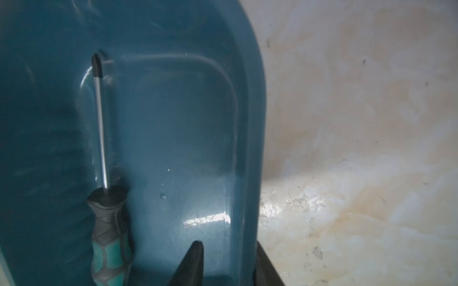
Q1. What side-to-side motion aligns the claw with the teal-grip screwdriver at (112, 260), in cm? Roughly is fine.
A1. left: 10

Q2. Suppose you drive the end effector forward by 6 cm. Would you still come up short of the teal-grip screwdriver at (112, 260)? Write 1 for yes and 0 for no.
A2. 0

